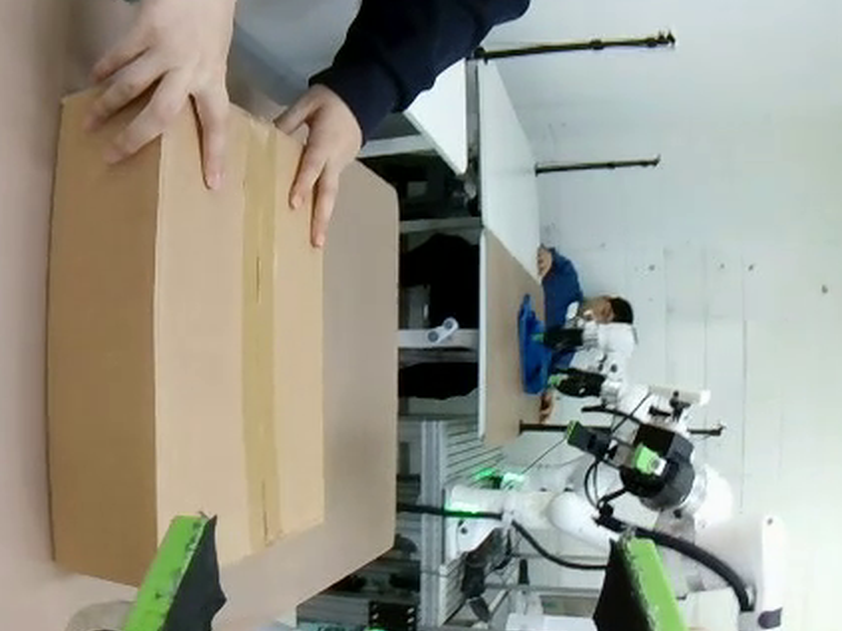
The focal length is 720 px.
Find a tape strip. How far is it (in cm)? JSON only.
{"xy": [261, 162], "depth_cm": 56.5}
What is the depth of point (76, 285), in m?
0.474
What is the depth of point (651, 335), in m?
3.332
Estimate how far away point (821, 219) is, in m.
2.988
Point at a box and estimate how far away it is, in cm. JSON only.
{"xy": [186, 371], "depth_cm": 47.8}
